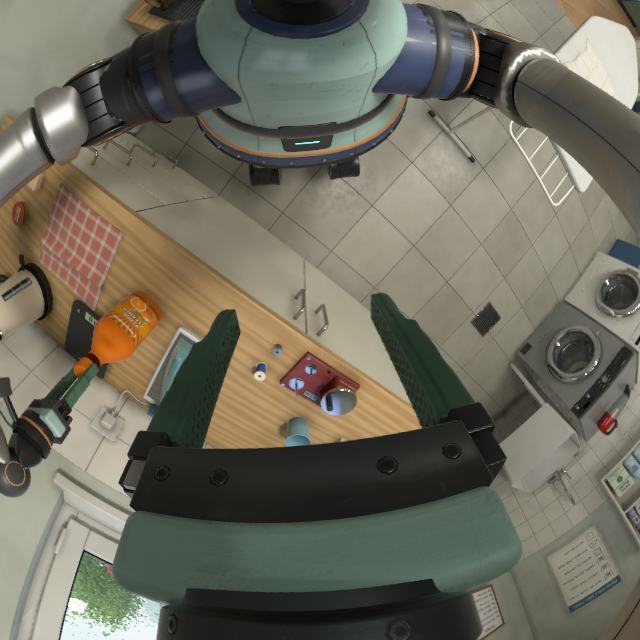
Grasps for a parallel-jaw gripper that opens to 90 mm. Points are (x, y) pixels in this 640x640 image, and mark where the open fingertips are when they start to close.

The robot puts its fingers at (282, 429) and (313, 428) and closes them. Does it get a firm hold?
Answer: Yes

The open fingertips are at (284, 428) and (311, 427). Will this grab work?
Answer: Yes

